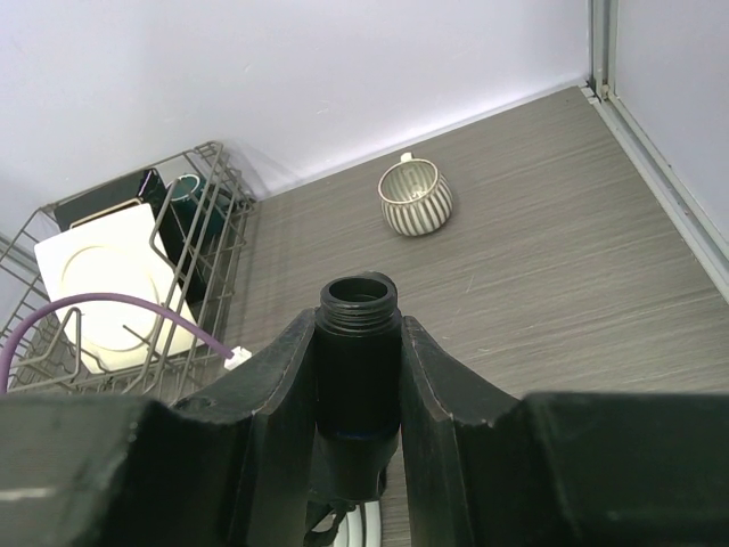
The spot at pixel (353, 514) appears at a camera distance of 44.4 cm.
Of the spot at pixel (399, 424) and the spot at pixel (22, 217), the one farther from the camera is the spot at pixel (22, 217).
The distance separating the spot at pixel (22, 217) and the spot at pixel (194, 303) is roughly 50.8 cm.
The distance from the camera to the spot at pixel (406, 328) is 12.7 cm.
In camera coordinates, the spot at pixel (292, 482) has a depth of 8.5 cm.
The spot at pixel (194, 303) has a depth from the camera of 69.0 cm.
